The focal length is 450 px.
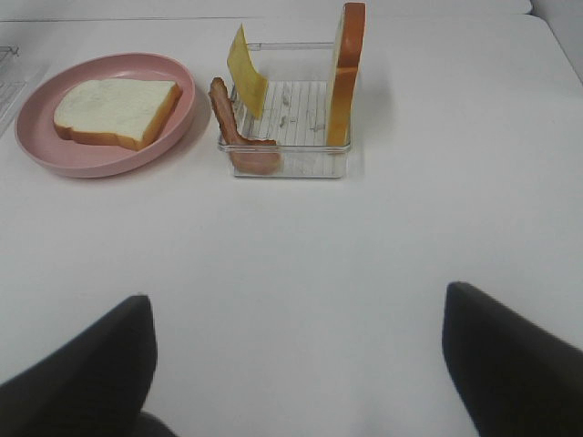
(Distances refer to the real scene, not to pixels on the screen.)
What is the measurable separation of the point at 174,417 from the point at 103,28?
1.981ft

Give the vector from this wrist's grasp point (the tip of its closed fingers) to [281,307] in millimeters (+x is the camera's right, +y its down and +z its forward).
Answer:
(-8, 58, 263)

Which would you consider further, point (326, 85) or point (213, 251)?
point (326, 85)

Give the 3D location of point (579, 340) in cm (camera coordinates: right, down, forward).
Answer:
(22.0, 10.6, 35.1)

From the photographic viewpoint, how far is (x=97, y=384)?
88 mm

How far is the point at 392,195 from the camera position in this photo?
457mm

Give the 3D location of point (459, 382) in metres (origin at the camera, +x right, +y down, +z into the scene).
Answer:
(0.041, 0.044, 0.112)

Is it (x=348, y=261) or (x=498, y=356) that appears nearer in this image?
(x=498, y=356)

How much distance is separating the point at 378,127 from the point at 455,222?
6.01 inches

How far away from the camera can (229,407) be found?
0.33 m

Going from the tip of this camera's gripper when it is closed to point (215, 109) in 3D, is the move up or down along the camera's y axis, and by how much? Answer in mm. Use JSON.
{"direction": "up", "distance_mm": 123}

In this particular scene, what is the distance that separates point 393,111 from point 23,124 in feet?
1.40

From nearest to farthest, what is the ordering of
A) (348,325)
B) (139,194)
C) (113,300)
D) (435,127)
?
(348,325), (113,300), (139,194), (435,127)

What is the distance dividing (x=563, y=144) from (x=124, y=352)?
516 mm

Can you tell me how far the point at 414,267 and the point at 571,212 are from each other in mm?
164

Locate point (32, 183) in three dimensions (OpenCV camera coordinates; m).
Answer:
(-0.281, -0.020, 0.499)

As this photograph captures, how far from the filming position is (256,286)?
0.40 metres

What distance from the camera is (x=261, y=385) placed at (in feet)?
1.13

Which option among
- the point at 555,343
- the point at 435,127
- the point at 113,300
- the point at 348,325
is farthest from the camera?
the point at 435,127

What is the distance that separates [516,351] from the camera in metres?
0.09

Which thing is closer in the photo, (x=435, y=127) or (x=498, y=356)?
(x=498, y=356)

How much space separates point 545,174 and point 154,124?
1.380 feet

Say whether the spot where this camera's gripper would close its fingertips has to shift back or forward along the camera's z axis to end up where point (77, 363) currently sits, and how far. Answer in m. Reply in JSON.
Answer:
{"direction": "back", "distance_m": 0.036}

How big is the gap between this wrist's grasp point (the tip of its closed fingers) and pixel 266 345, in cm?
25.7

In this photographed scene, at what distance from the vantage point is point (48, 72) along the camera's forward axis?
63.8cm

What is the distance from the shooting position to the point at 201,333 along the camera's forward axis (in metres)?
0.37

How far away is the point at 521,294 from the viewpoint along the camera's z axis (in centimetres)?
37.8
